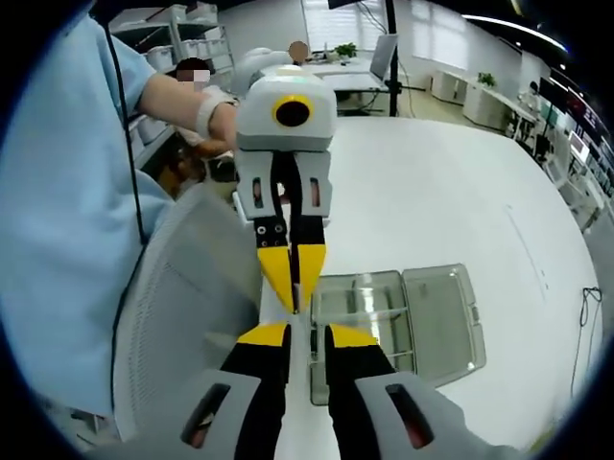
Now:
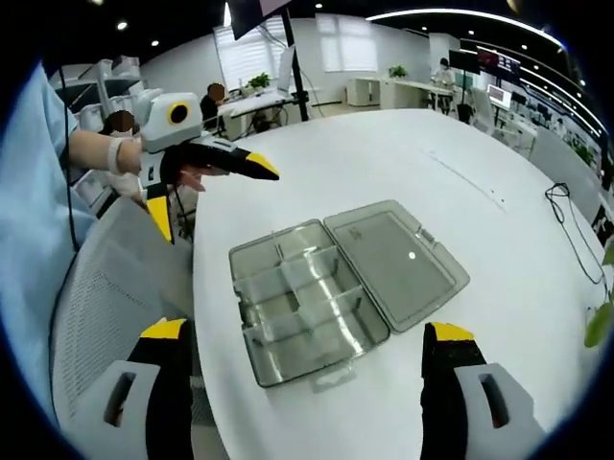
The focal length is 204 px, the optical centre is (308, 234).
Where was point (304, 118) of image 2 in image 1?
[393, 111]
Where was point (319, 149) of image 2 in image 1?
[409, 162]
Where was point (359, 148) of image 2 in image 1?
[446, 176]
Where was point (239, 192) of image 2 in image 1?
hidden
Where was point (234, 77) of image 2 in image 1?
[319, 38]
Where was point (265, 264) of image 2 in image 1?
[337, 290]
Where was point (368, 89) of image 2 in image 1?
[454, 86]
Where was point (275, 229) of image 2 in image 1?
[353, 253]
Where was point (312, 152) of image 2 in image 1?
[401, 165]
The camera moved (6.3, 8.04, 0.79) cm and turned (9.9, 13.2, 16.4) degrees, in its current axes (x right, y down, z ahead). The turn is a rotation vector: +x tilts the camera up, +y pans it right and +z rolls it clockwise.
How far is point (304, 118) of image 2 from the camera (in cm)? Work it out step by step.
In image 1: (393, 111)
Lens distortion: too large to triangulate
Depth ≈ 92.0 cm
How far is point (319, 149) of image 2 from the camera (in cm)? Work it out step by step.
In image 1: (409, 162)
Lens distortion: too large to triangulate
Depth ≈ 50.8 cm
